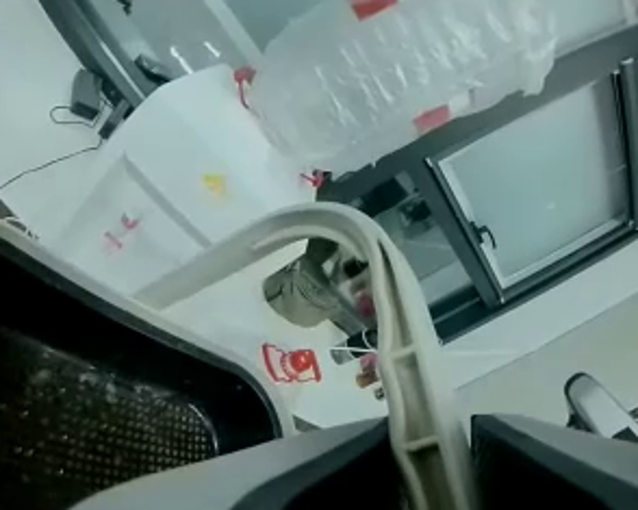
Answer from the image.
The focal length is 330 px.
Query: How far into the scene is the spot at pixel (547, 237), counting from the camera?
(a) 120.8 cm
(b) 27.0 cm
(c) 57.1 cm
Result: (a) 120.8 cm
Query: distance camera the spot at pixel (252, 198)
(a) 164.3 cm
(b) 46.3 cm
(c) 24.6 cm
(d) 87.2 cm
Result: (b) 46.3 cm
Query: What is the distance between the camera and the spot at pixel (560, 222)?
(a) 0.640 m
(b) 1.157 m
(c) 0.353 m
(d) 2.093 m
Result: (b) 1.157 m
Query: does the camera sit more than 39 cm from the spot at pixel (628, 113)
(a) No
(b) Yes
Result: (b) Yes
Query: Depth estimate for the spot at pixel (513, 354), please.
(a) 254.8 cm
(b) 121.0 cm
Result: (b) 121.0 cm
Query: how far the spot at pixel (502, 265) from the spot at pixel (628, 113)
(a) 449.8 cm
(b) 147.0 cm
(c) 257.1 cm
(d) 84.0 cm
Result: (d) 84.0 cm
